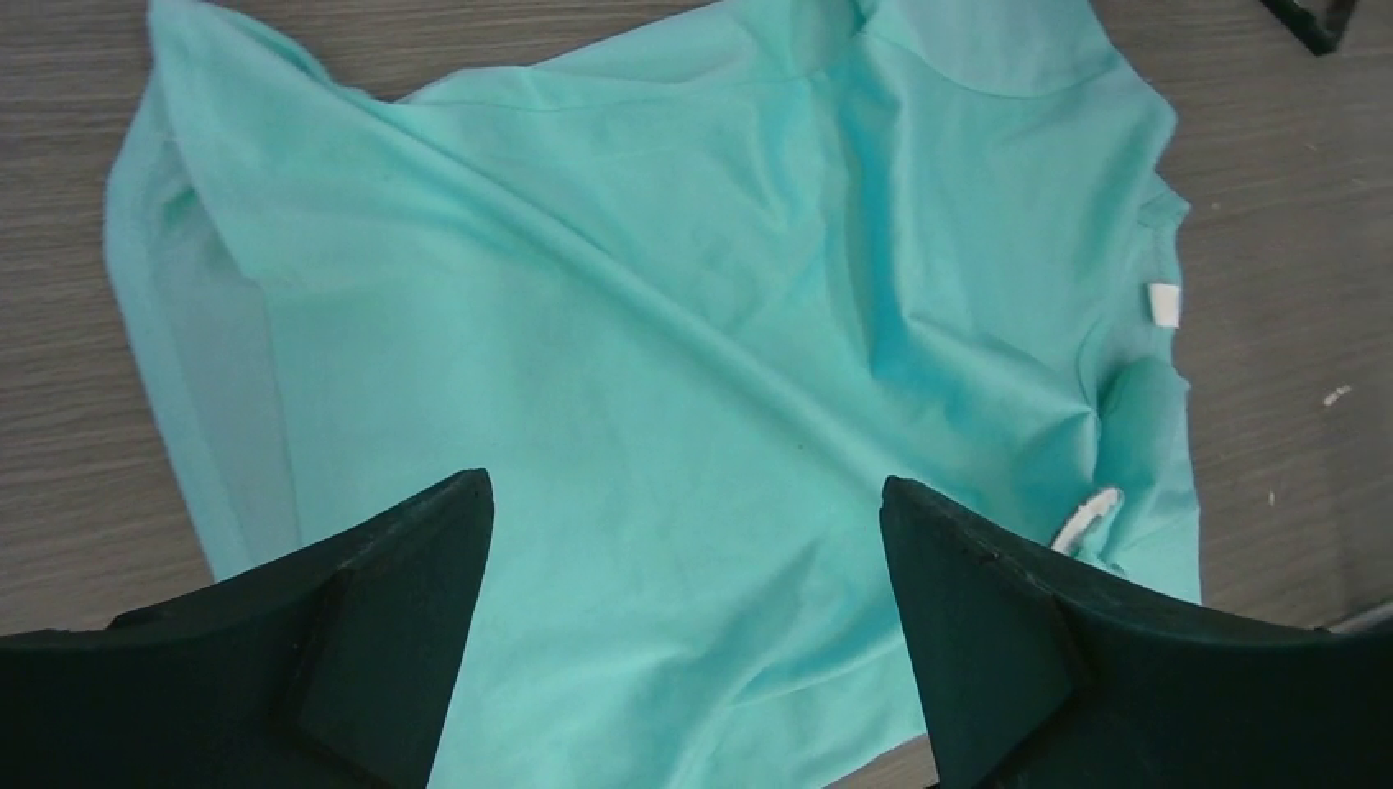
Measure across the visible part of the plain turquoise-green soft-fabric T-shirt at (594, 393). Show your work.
Physical size ≈ 50.6 cm
Edge pixels: (150, 393), (1185, 393)
Apparent size = 1185 - 150 = 1035 px
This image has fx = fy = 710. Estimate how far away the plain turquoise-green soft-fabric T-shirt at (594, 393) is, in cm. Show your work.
Depth = focal length × physical size / apparent size = 710 × 50.6 / 1035 = 34.7 cm
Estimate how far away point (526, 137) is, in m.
0.314
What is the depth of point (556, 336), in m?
0.322
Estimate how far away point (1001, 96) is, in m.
0.385
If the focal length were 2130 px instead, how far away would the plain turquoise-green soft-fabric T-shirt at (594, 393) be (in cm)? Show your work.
Depth = focal length × physical size / apparent size = 2130 × 50.6 / 1035 = 104.1 cm
